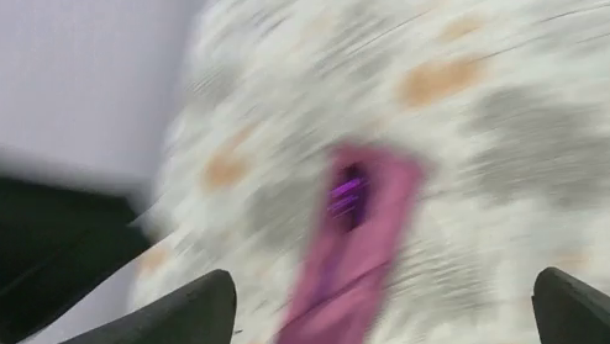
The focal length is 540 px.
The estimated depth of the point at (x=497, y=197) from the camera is 14.0 inches.
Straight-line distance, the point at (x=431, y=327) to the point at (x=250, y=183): 10.3 inches.
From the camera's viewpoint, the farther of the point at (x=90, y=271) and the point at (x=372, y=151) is the point at (x=372, y=151).
